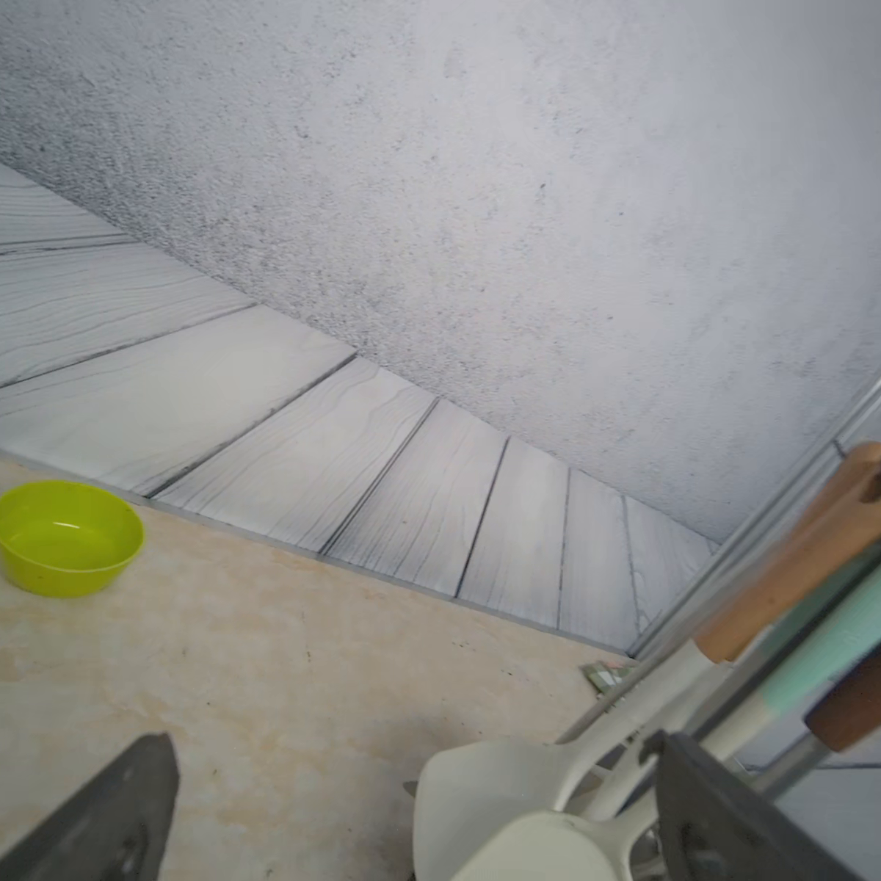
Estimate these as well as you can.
### Measure the sideways offset of the cream spatula from the jaws. In cm, please. Roughly is fine.
6 centimetres to the right

### How far above or below the gripper's pointing line does the cream spatula sit in the in-hand camera in cm? Roughly is fine.
24 centimetres down

### What is the depth gap between the gripper fingertips and the cream spatula, along the approach direction only in cm? Roughly is fine.
approximately 15 centimetres

